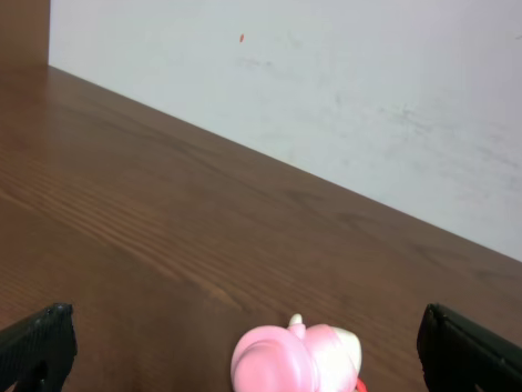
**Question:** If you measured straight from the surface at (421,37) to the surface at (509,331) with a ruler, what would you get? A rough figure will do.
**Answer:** 0.40 m.

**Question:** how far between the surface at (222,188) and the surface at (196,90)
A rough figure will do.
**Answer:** 0.23 m.

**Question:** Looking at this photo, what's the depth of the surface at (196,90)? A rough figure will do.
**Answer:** 0.63 m.

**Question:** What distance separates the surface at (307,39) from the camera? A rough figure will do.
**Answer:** 0.55 m.

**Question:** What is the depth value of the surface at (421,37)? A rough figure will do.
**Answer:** 0.51 m.

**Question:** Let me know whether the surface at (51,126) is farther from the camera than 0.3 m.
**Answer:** Yes.

